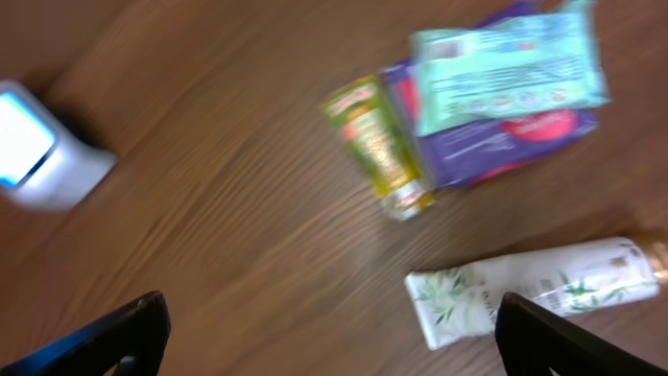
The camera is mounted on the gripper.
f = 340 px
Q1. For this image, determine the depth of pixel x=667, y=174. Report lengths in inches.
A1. 11.4 in

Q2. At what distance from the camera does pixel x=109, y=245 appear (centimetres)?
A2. 43.7 cm

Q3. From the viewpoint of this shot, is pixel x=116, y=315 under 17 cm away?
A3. Yes

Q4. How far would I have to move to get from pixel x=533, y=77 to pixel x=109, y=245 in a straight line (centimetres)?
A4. 50.5 cm

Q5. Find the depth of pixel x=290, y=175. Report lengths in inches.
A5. 14.8 in

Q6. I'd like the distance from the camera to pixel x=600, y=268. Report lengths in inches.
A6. 10.8 in

